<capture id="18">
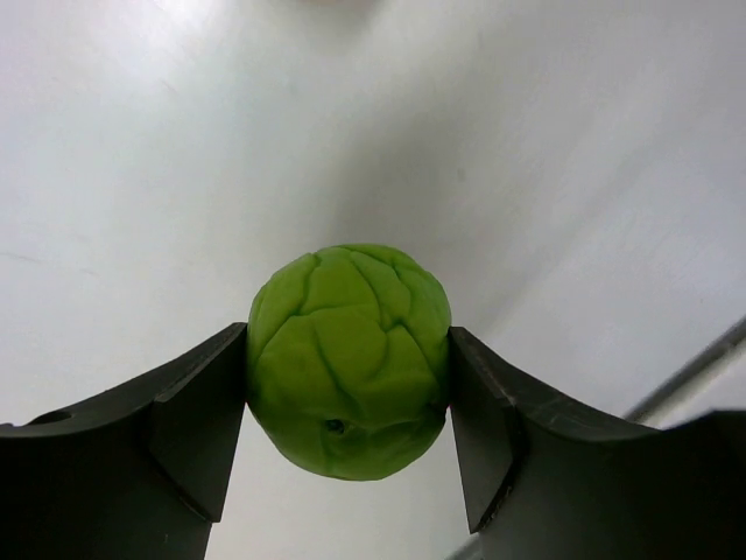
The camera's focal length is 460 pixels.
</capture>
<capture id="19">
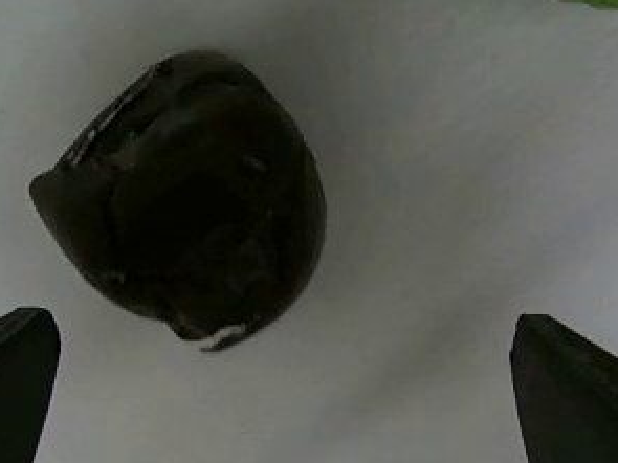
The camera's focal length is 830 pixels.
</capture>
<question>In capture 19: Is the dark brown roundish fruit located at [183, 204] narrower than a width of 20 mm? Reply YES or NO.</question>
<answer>NO.</answer>
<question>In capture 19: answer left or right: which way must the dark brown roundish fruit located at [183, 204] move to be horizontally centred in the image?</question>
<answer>right</answer>
